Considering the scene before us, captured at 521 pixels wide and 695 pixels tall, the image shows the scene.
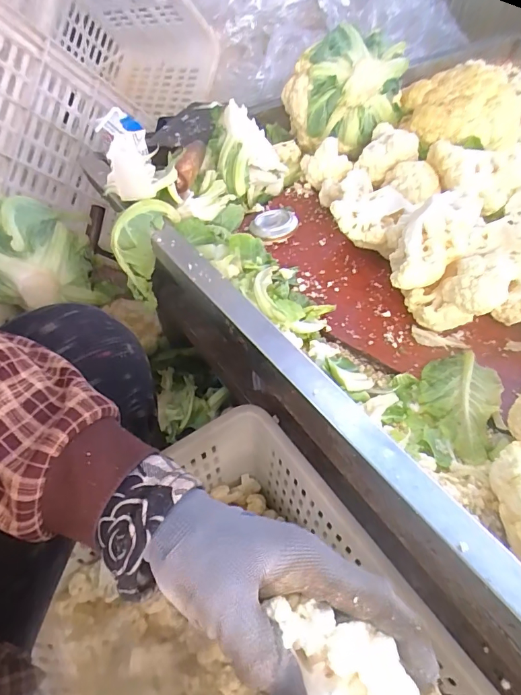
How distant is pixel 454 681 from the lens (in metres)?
0.409

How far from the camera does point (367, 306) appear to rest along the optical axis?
470 mm

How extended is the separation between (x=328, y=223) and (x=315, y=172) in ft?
0.347

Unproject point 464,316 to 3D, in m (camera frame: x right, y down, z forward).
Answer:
(0.202, -0.030, 0.413)

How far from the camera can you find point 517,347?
0.434m

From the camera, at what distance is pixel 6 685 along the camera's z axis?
0.268 m

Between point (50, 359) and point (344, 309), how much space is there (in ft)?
0.985

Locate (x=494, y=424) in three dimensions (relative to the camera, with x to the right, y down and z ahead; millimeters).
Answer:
(213, 70, 381)

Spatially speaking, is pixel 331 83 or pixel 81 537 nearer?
pixel 81 537

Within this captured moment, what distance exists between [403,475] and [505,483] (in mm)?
83

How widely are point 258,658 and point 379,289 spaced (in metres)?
0.388

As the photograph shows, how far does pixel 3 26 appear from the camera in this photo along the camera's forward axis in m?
0.542

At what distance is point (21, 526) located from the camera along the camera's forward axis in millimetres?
239

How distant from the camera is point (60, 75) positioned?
61.6cm

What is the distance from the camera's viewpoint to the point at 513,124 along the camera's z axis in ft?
2.009

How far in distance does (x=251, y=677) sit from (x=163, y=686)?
403 millimetres

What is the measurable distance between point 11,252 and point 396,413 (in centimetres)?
49.8

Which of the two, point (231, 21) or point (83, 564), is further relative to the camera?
point (231, 21)

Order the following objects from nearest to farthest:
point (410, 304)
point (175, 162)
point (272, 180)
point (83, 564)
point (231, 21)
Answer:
1. point (410, 304)
2. point (175, 162)
3. point (83, 564)
4. point (272, 180)
5. point (231, 21)

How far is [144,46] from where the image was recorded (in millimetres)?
876

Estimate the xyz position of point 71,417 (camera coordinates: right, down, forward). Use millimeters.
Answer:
(-113, 42, 248)

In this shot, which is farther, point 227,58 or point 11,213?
point 227,58

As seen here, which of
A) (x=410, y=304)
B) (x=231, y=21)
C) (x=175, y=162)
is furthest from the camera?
(x=231, y=21)
